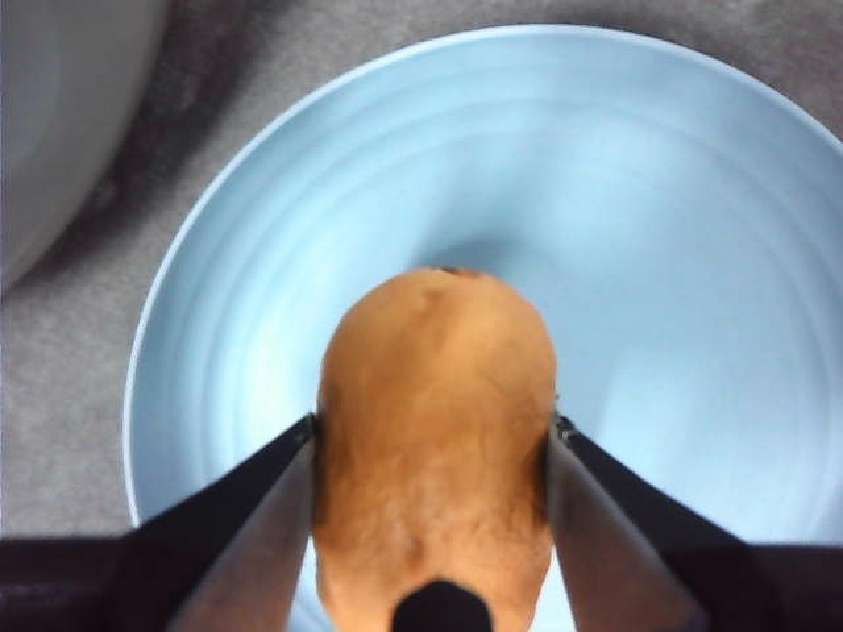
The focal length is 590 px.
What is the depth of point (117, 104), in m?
0.126
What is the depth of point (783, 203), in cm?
14.9
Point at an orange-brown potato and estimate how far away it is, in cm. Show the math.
Position in the image: (437, 394)
Edge pixels: (318, 448), (543, 453)
Span in the image = √((543 - 318)² + (453 - 448)²) = 225 px
Actual span ≈ 4.4 cm
Distance from the camera = focal length · actual span / span in the image = 590 · 4.4 / 225 = 11.5 cm
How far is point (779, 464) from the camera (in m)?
0.161
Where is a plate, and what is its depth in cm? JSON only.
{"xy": [653, 196], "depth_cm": 15.5}
